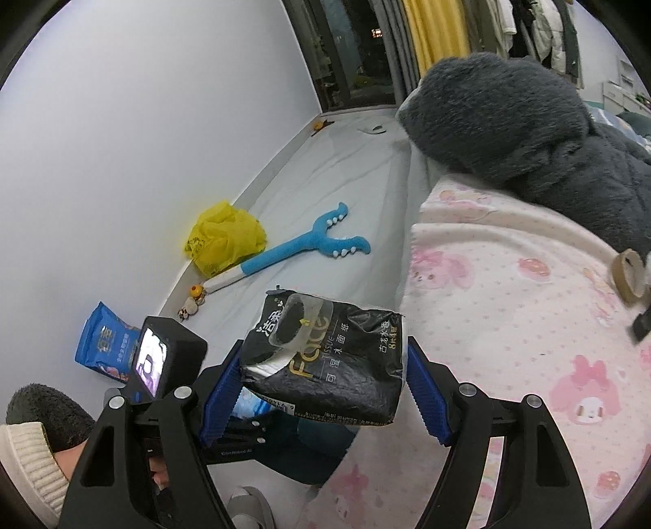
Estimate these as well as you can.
Question: Work out how far the spot at column 460, row 348 is from the camera's viewpoint. Use centimetres. Number only.
Answer: 13.8

Question: the depth at the black tissue pack near column 326, row 358? Use centimetres. Number only.
Answer: 9.6

Question: Is the spot at column 366, row 443 out past 40cm from the camera? Return a boolean.
Answer: False

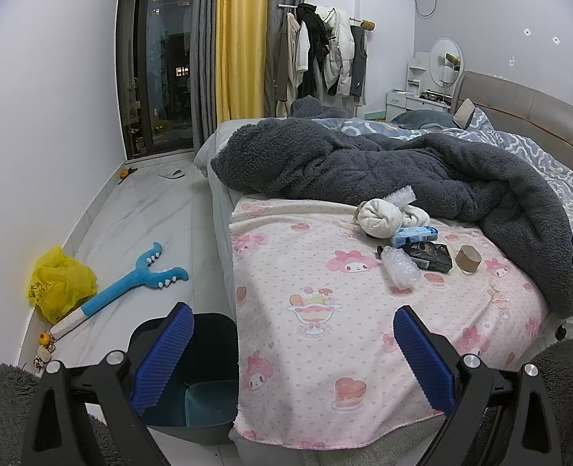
Question: Work out how far the dark teal plastic bin near column 208, row 386 is from the camera's viewpoint. Use centimetres. Number only.
Answer: 55.2

Question: the depth at the spot at column 378, row 117? Use centimetres. Number only.
Answer: 236.4

Question: Is the spot at column 215, row 110 out past 380cm from the camera? Return a boolean.
Answer: False

